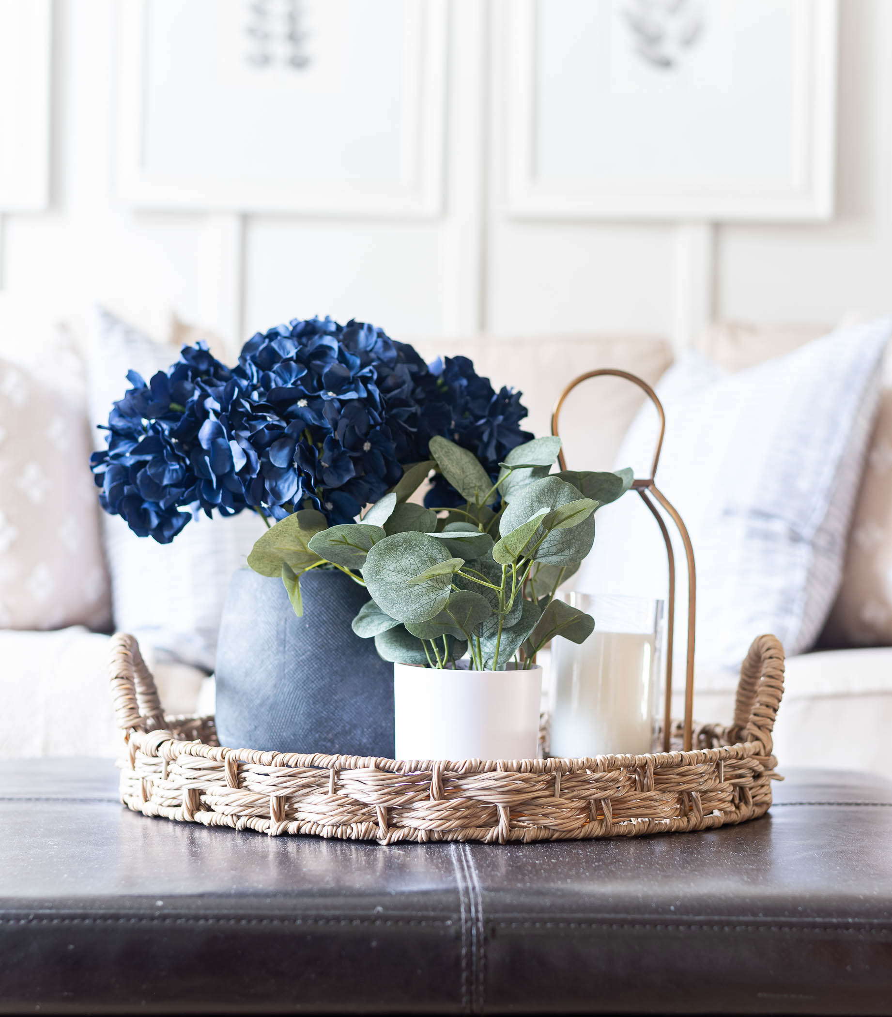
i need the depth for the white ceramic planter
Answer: Approximately 1021 mm
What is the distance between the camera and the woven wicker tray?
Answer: Approximately 978 mm
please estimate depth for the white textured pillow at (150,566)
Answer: Approximately 1943 mm
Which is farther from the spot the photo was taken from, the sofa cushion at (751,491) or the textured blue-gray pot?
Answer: The sofa cushion
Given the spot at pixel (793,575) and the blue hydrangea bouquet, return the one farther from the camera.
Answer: The spot at pixel (793,575)
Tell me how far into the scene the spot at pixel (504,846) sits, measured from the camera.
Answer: Approximately 981 mm
